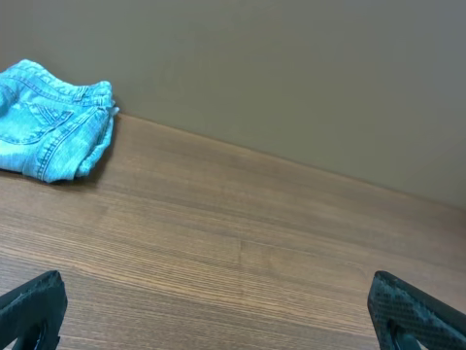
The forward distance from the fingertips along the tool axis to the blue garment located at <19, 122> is 342mm.
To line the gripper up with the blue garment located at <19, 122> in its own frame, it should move 273mm left and 49mm down.
